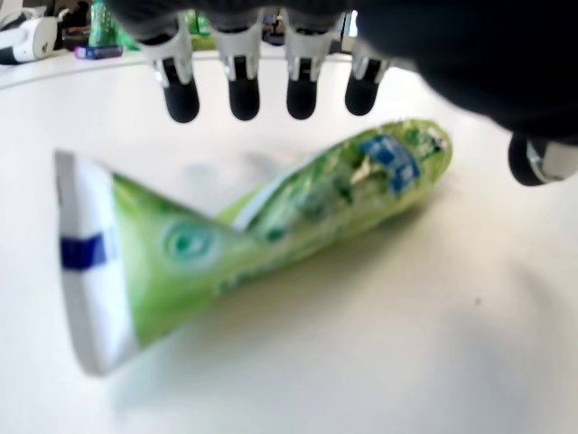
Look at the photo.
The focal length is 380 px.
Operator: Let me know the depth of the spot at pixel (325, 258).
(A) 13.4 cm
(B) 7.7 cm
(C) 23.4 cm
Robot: (A)
